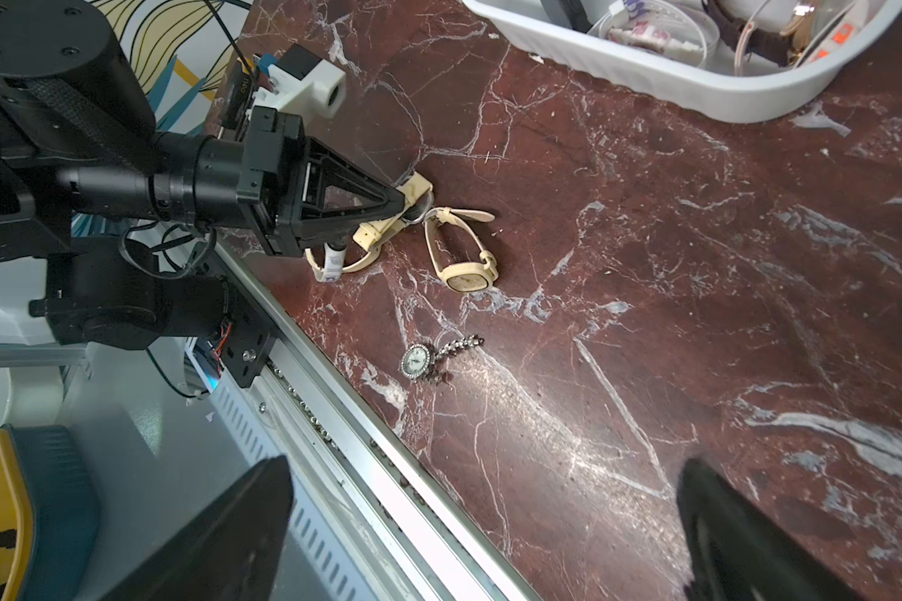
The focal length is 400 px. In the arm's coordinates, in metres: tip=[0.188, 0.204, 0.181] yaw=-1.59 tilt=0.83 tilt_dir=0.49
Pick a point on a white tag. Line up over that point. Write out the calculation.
White tag: pixel (332, 258)
Where the gripper would land: (613, 405)
Gap right in the image ≈ -0.218 m
Gap up in the image ≈ 0.101 m
Image right, in the arm's axes = (cos(yaw), sin(yaw)) = (cos(-1.59), sin(-1.59)) = (-0.019, -1.000)
Image up, in the arm's axes = (-sin(yaw), cos(yaw)) = (1.000, -0.019)
Move = gap right × image right + gap up × image up = -0.218 × (-0.019, -1.000) + 0.101 × (1.000, -0.019) = (0.105, 0.216) m
New position = tip + move = (0.188, 0.204) + (0.105, 0.216) = (0.293, 0.420) m
Distance to move = √(0.105² + 0.216²) = 0.240 m
Lined up before moving (within 0.02 m)? 0.240 ≥ 0.02, so no
